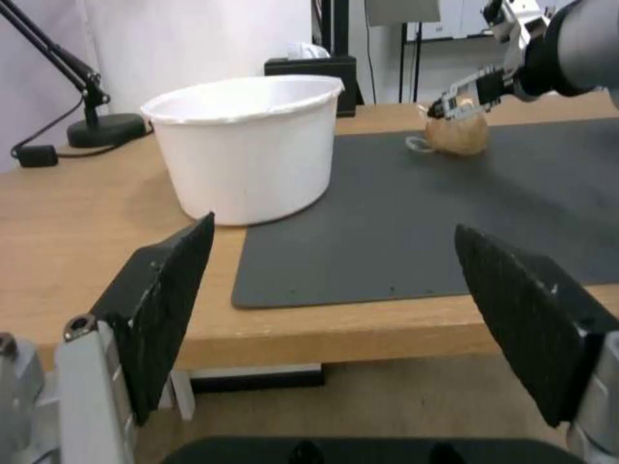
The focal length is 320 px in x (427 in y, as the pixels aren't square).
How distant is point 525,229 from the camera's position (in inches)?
11.77

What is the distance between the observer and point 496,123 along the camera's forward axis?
0.601 m

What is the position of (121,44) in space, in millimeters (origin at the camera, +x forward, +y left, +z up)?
(768, 465, 349)

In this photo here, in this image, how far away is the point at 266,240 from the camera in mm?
301

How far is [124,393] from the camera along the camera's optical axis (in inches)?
2.83

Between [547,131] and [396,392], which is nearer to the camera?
[547,131]

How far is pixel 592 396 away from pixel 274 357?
0.586 feet

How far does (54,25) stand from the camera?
2.325 ft

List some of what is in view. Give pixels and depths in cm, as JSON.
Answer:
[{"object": "white bowl", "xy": [251, 141], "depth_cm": 28.1}]

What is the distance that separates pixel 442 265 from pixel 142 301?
236 mm

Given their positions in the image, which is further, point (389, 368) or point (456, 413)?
point (389, 368)

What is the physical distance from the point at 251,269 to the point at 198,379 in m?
1.043

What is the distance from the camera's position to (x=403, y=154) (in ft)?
1.580

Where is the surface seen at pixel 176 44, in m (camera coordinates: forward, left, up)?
(0.771, 0.328, 0.351)

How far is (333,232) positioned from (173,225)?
0.175 meters

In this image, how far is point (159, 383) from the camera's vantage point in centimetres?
8.5

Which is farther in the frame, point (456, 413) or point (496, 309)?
point (456, 413)

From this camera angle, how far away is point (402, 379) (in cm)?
119.4
